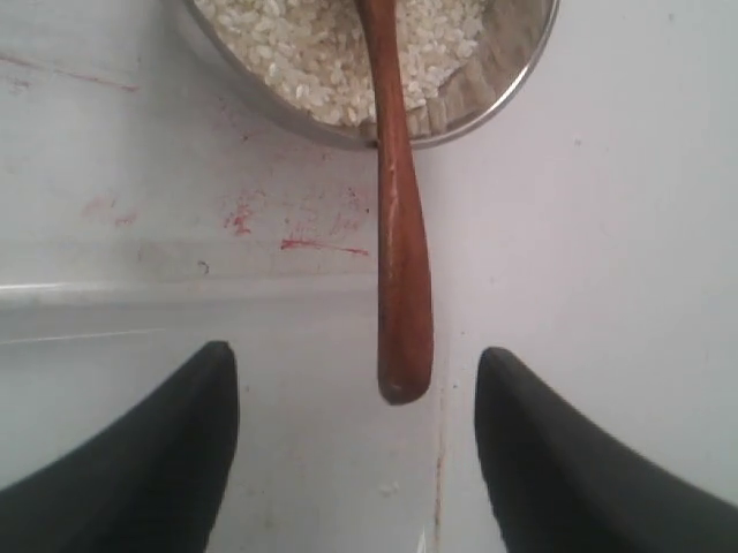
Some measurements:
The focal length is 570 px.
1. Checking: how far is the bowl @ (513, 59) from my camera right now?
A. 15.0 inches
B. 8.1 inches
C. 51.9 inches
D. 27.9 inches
B.
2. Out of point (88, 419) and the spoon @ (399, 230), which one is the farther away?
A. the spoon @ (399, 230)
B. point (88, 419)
B.
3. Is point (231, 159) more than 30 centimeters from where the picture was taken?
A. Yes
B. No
B.
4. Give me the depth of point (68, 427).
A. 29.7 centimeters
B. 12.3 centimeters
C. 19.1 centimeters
C.
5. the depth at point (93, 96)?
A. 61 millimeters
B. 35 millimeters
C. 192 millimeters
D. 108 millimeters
C.
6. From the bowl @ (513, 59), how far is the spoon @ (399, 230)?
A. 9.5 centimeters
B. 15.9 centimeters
A.
